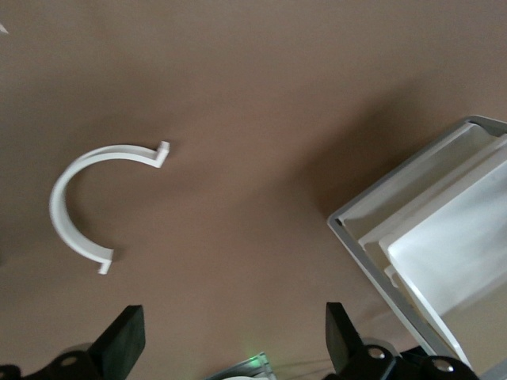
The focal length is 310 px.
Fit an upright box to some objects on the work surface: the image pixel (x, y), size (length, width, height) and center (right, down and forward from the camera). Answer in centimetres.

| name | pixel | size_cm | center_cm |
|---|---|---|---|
| white curved plastic part | [61, 221] | [19.3, 9.3, 2.1] | [-18.5, 0.9, 36.8] |

